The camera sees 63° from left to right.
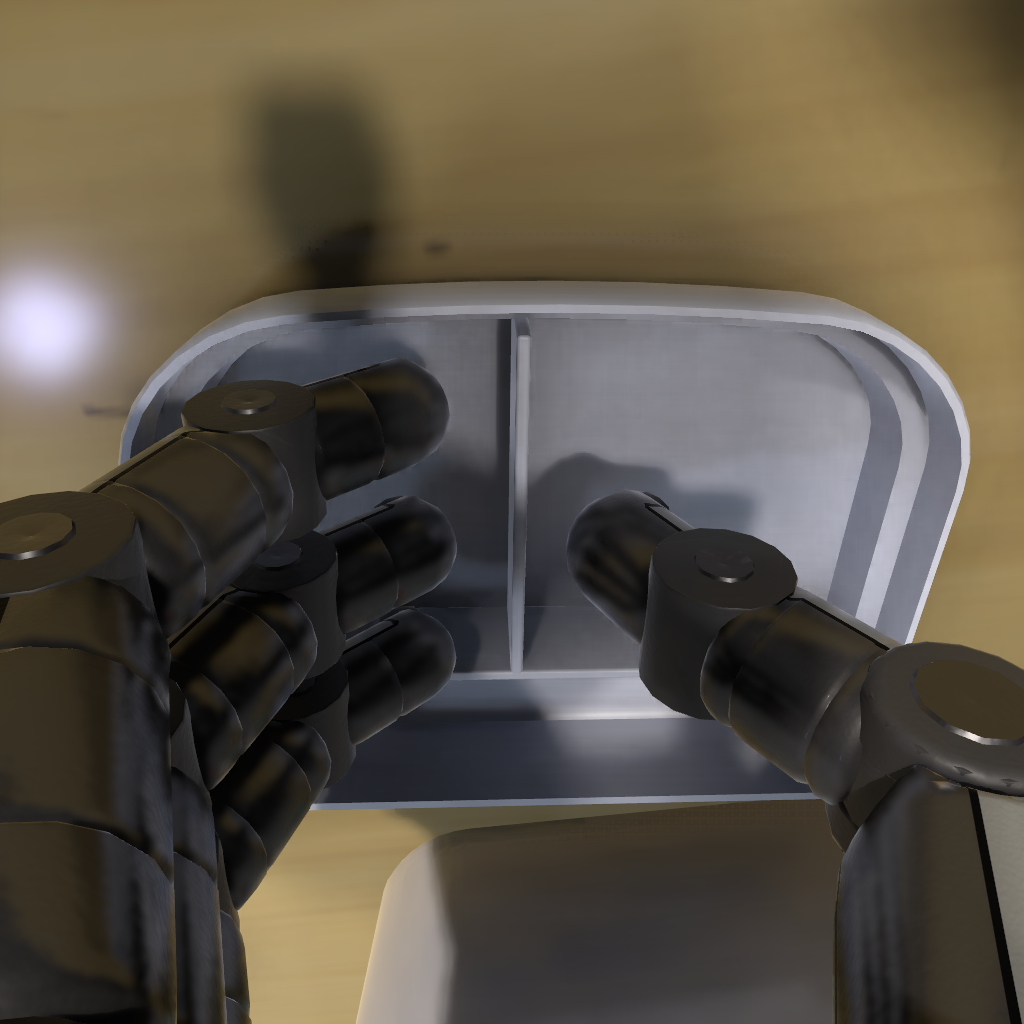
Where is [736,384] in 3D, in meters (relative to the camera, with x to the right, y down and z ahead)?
(0.041, -0.023, 0.150)

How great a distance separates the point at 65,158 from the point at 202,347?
0.040m

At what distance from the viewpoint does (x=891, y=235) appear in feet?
0.457

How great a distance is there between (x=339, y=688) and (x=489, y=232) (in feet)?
0.253

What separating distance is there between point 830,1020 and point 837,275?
0.140 meters

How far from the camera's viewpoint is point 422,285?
127 millimetres

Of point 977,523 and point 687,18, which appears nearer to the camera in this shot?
point 687,18

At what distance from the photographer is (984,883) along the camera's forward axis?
6.9cm

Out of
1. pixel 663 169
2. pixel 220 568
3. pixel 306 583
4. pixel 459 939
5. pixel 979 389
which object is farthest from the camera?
pixel 459 939

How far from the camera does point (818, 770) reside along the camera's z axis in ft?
0.312

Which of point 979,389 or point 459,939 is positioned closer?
point 979,389

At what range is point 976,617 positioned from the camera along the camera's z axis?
0.184 metres

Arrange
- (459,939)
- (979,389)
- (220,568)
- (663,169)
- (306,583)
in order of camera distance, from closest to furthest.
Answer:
(220,568) → (306,583) → (663,169) → (979,389) → (459,939)

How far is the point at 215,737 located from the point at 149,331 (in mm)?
81

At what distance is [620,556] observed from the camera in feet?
0.394

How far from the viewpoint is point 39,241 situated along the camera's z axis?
0.442 feet

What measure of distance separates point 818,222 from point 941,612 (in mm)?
94

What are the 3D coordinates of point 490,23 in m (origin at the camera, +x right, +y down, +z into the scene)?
(-0.003, -0.071, 0.121)

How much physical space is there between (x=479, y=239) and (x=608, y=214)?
0.071 feet

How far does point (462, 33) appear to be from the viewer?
0.400 feet

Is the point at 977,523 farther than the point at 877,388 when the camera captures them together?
Yes

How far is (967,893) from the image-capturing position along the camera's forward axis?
6.9cm

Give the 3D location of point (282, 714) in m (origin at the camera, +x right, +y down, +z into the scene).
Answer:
(-0.033, 0.029, 0.121)
